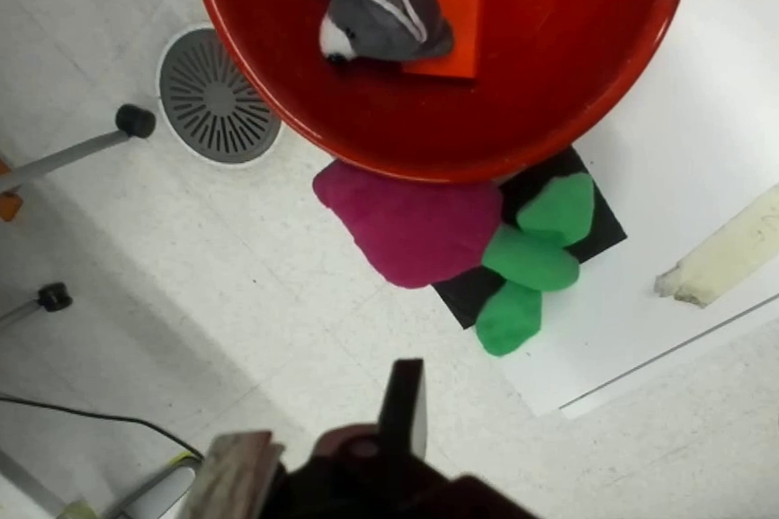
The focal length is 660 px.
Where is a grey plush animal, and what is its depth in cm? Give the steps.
Pixel: (383, 24)
Edges: (321, 25), (449, 25)
Size in the image = 449 − 321 = 128 px
Real size ≈ 4.5 cm
Distance from the camera = focal length × real size ÷ size in the image = 660 × 4.5 ÷ 128 = 23.2 cm
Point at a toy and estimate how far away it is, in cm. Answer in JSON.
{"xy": [427, 228], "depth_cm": 25.6}
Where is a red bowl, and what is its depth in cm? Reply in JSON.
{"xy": [439, 129], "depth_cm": 24.8}
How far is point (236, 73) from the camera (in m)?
1.183
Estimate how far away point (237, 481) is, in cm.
10.3
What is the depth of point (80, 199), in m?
1.351
